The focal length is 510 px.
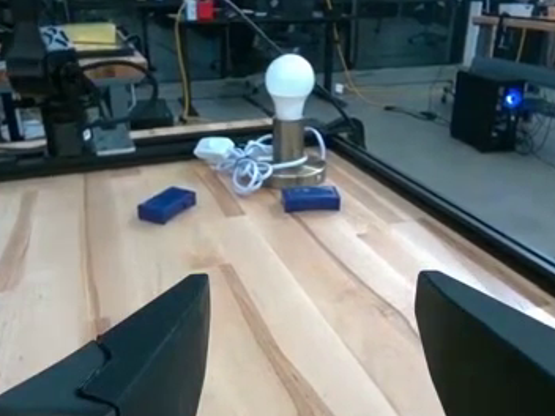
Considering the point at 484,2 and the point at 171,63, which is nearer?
the point at 484,2

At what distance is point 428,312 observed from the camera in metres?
0.100

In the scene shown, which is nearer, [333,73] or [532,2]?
[532,2]

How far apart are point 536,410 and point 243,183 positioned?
1.926 ft

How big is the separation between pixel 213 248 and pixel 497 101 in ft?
10.210

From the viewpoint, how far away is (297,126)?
638 millimetres

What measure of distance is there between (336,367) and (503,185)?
2792 mm

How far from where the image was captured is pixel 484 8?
11.629ft

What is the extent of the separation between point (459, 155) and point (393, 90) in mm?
1522

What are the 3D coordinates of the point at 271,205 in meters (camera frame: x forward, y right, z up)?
(0.586, -0.006, 0.003)

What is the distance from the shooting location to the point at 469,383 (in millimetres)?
84

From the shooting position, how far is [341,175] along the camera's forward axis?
2.210 feet

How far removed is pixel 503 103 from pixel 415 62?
160.4cm

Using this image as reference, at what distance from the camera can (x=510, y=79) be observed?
3.160m

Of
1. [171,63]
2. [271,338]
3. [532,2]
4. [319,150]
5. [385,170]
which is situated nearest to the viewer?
[271,338]

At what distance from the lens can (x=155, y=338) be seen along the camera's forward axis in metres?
0.077

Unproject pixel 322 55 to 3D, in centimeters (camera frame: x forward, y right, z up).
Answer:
(431.3, 37.4, 126.6)

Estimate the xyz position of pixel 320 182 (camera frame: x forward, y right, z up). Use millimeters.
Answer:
(649, 54, 33)

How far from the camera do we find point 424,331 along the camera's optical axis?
0.329 ft

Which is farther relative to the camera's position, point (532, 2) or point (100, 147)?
point (532, 2)

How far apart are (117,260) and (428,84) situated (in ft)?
15.282

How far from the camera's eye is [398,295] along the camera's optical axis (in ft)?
1.375

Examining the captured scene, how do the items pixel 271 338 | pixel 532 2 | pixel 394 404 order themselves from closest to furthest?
pixel 394 404 → pixel 271 338 → pixel 532 2
